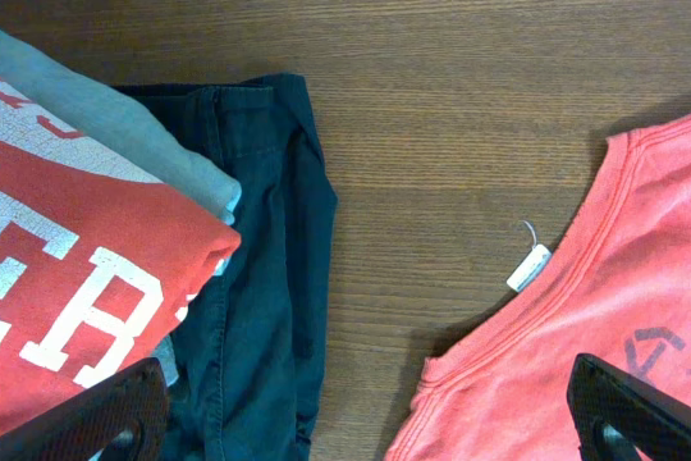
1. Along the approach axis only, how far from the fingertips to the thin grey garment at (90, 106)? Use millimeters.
136 millimeters
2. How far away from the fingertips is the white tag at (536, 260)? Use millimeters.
189 millimeters
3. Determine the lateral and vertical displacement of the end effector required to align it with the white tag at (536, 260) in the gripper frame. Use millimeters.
right by 101 millimeters and down by 55 millimeters
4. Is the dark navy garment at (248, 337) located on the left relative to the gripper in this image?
yes
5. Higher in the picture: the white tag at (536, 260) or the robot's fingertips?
the white tag at (536, 260)
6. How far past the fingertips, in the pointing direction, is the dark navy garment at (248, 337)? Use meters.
0.105 meters
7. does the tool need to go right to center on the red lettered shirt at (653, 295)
yes
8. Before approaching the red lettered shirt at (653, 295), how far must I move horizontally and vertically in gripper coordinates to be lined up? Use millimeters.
right by 167 millimeters and down by 68 millimeters
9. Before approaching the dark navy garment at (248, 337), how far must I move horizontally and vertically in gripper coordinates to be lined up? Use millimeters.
left by 66 millimeters and down by 77 millimeters
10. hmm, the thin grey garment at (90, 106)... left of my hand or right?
left
